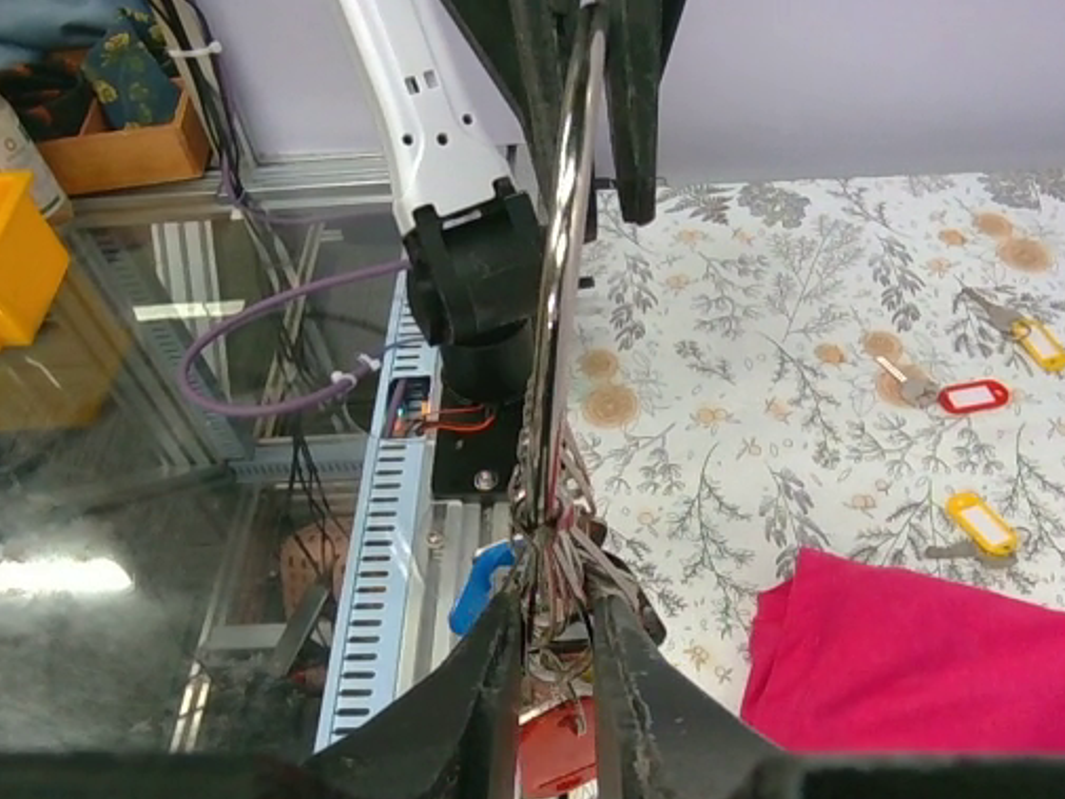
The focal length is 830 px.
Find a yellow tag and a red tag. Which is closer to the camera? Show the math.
Yellow tag: pixel (971, 513), depth ≈ 49.6 cm
Red tag: pixel (985, 393), depth ≈ 55.3 cm
Comparison: 49.6 < 55.3
Closer to the camera: yellow tag
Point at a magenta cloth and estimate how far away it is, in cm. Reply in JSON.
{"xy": [878, 660], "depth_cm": 42.4}
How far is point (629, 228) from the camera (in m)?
0.676
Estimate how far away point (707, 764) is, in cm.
7.5
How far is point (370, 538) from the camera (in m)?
0.514
